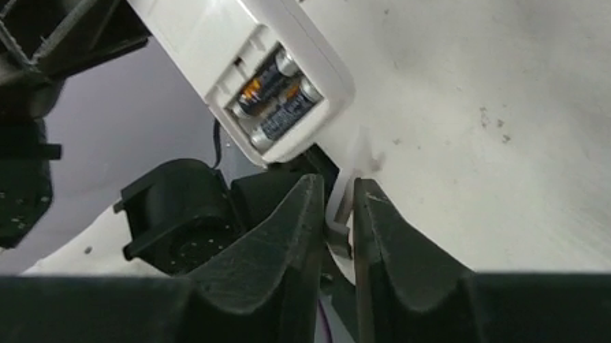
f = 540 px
Question: how far forward along the gripper's pointing direction is the batteries at (283,115) relative to the finger tips
(1) 44 mm (2) 26 mm (3) 15 mm (4) 9 mm
Answer: (2)

Question: In which direction and by how much should the end effector translate sideways to align with the batteries at (283,115) (millimeters)? Roughly is fine.
Answer: Left 16 mm

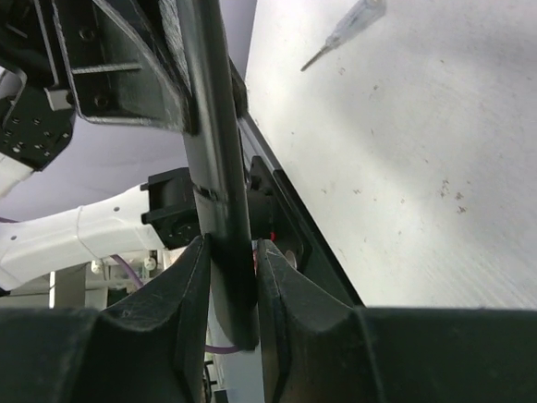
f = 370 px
Question: how far forward along the gripper's pointing direction is the remote control at (213,159) relative to the finger tips
(Unit: millimeters) Roughly is fine.
Answer: 8 mm

Question: In which direction and by how much should the end effector translate sideways to align with the remote control at (213,159) (millimeters)? Roughly is fine.
Answer: Left 6 mm

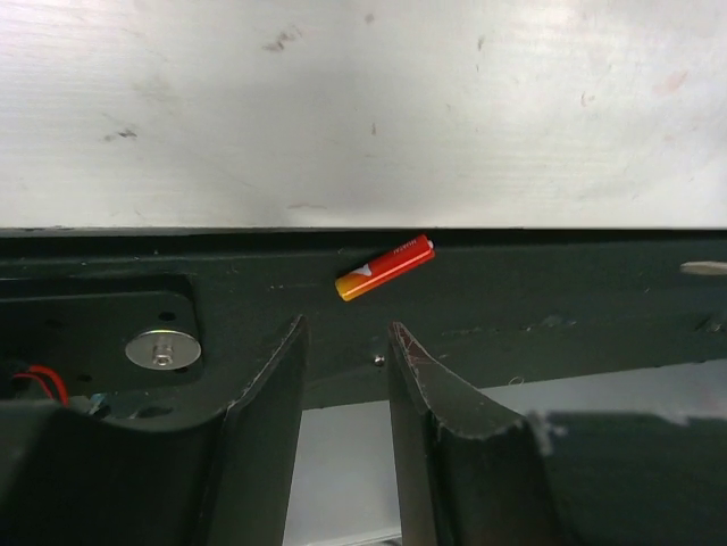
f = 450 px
Question: how far forward along the gripper's pointing direction is the black base plate at (568,307) relative to the finger tips
(1) 25 mm (2) 106 mm (3) 66 mm (4) 41 mm
Answer: (3)

Question: In which direction and by how much should the end effector translate sideways to align with the black base plate at (568,307)?
(1) right 121 mm (2) left 121 mm
Answer: (1)

